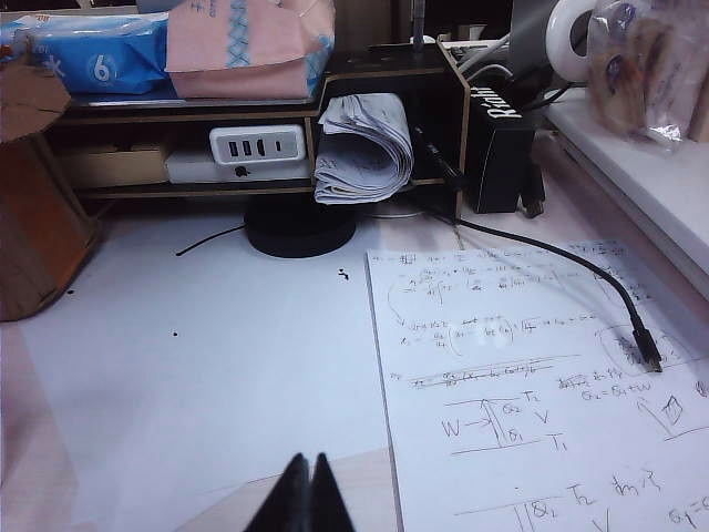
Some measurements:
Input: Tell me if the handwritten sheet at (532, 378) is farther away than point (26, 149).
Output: Nope.
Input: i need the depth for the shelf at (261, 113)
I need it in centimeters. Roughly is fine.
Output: 40
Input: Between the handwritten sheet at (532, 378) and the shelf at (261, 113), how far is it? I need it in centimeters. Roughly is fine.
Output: 28
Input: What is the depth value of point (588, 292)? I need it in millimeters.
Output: 364
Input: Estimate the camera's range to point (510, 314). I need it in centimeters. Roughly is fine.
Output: 35
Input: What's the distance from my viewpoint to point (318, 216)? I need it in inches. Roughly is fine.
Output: 17
